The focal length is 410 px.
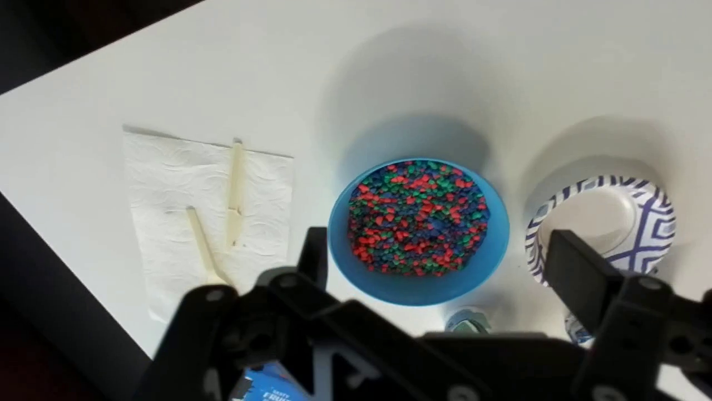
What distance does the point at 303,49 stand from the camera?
38.0 cm

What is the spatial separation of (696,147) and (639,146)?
5.4cm

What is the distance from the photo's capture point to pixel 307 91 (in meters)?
0.399

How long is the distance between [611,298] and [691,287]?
0.492 m

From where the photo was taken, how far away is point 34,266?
0.810 metres

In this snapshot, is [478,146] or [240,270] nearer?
[478,146]

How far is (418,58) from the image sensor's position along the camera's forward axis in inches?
14.88

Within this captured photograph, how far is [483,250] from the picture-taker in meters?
0.426

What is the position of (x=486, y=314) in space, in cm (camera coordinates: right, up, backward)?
(16.3, -14.4, -52.3)

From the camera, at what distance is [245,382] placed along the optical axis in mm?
545

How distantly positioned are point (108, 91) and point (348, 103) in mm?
241

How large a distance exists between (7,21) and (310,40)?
557mm

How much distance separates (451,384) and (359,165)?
37.0cm

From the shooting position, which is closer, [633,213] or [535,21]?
[535,21]

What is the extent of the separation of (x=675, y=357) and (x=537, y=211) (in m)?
0.316

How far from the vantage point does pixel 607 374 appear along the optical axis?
0.242 ft

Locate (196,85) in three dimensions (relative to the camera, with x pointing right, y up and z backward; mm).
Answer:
(-160, 115, -401)

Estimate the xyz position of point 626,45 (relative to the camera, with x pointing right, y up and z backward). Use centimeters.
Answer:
(23.7, 13.9, -36.2)

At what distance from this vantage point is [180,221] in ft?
1.563

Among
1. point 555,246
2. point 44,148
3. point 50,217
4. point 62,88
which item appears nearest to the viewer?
point 555,246

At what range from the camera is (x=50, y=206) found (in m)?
0.482

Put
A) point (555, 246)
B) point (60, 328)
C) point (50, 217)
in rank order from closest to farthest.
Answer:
point (555, 246) < point (50, 217) < point (60, 328)

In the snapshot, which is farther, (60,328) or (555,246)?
(60,328)
